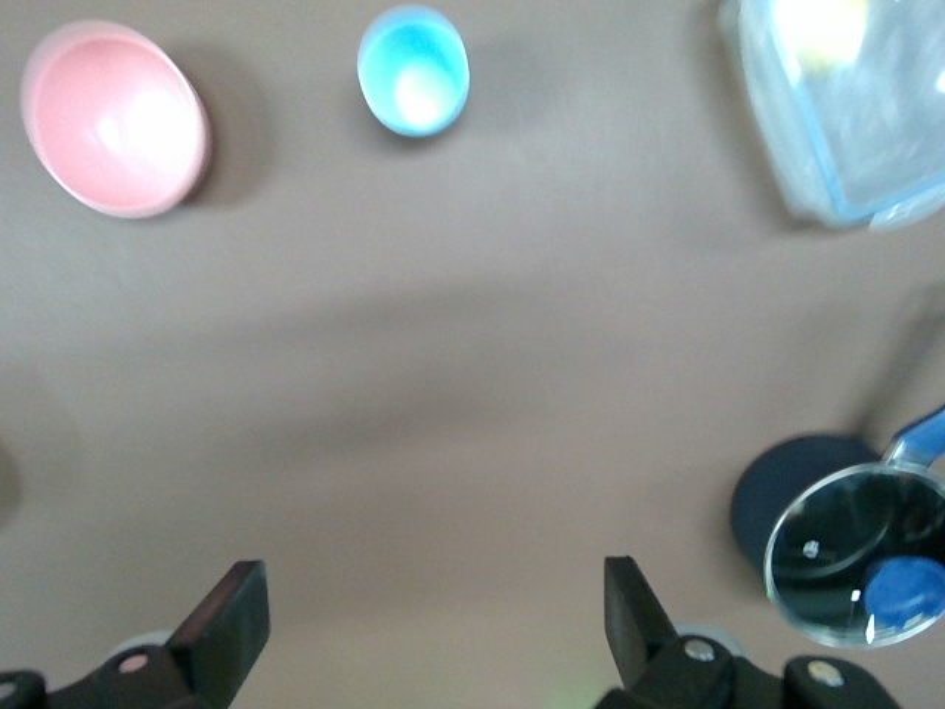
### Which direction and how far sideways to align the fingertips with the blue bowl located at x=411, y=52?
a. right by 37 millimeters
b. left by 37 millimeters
b

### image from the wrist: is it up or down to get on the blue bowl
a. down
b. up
b

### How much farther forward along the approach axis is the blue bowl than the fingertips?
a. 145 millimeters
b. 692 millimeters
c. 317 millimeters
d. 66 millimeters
c

